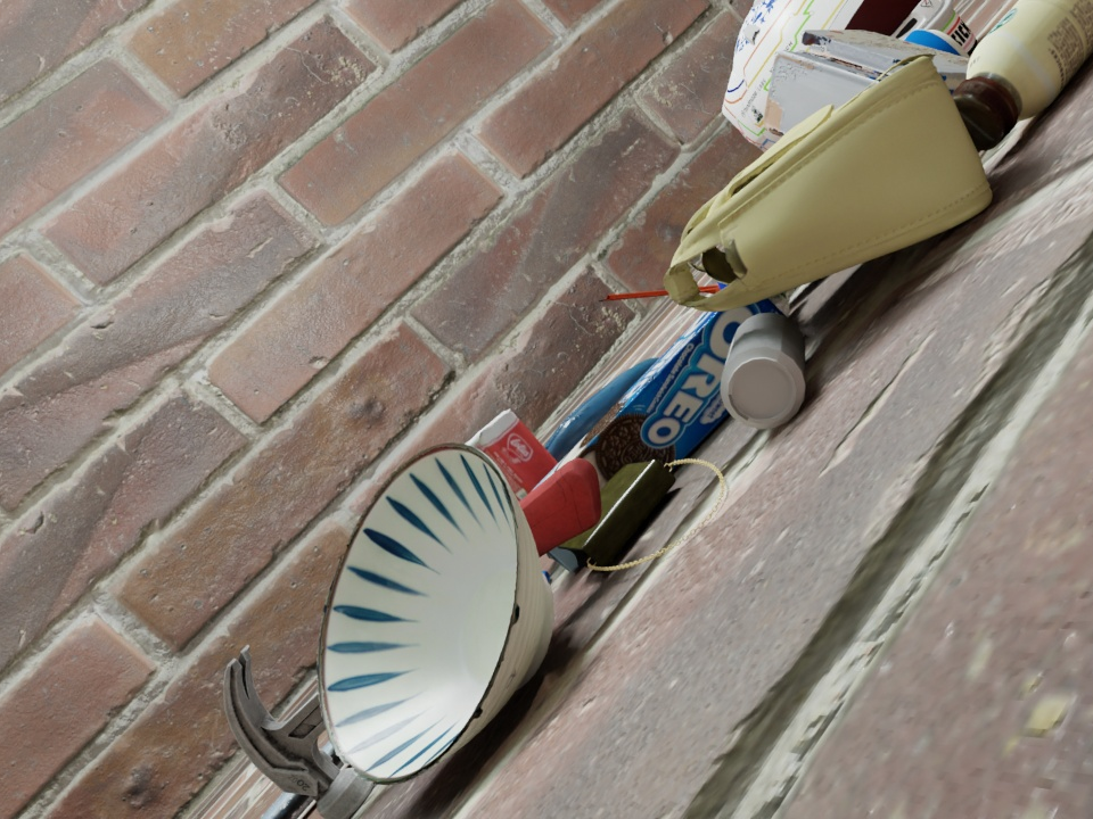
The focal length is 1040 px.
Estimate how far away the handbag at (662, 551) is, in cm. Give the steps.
Edge pixels: (700, 458), (607, 573)
Actual size ≈ 8.4 cm
Apparent size = sqrt((700 - 607)^2 + (573 - 458)^2) = 148 px
Depth = focal length * actual size / apparent size = 1040 * 8.4 / 148 = 59.0 cm
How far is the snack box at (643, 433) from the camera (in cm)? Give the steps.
Edge pixels: (781, 296), (562, 566)
Actual size ≈ 23.8 cm
Apparent size = sqrt((781 - 562)^2 + (566 - 296)^2) = 348 px
Depth = focal length * actual size / apparent size = 1040 * 23.8 / 348 = 71.1 cm
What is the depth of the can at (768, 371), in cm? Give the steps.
Edge pixels: (763, 313), (763, 429)
Actual size ≈ 6.5 cm
Apparent size = 429 - 313 = 116 px
Depth = focal length * actual size / apparent size = 1040 * 6.5 / 116 = 58.3 cm
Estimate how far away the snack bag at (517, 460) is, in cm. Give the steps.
Edge pixels: (486, 424), (539, 482)
Actual size ≈ 6.0 cm
Apparent size = sqrt((539 - 486)^2 + (482 - 424)^2) = 79 px
Depth = focal length * actual size / apparent size = 1040 * 6.0 / 79 = 79.0 cm
